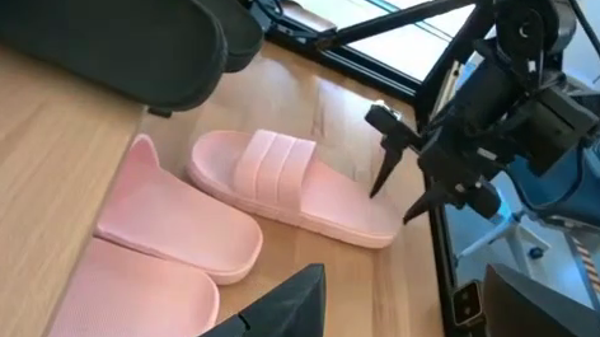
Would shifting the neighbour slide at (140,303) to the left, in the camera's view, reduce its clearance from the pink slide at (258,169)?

no

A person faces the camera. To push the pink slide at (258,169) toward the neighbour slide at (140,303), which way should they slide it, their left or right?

right

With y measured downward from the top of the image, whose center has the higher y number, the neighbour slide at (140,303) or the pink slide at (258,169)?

the neighbour slide

